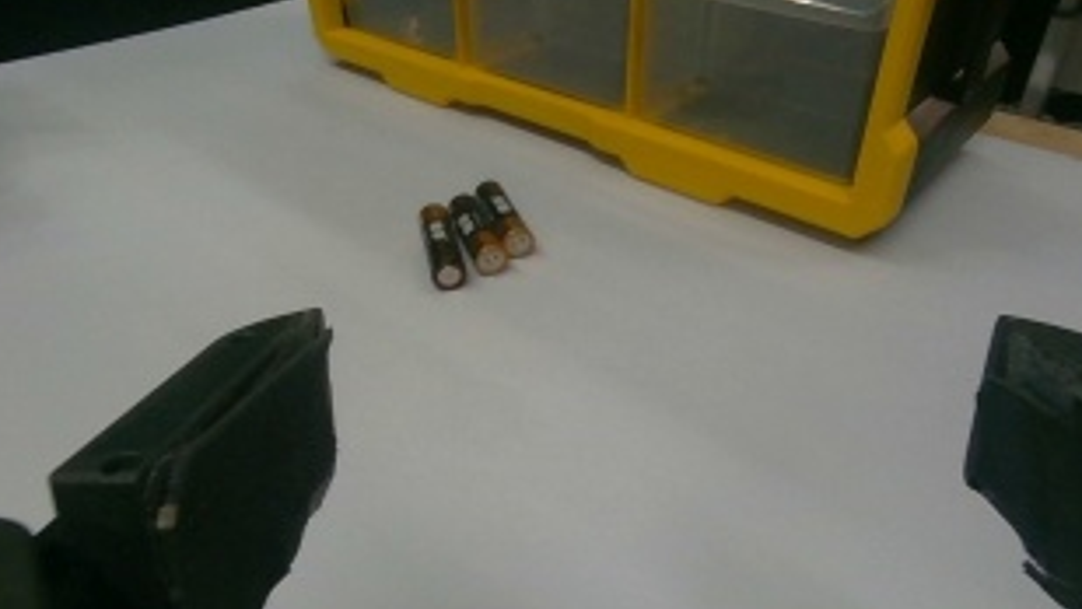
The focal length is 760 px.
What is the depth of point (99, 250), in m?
0.330
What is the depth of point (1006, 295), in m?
0.305
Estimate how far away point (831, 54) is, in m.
0.301
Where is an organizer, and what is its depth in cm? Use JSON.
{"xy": [740, 36], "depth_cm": 32.4}
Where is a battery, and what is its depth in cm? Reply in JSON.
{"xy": [509, 229], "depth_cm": 32.1}
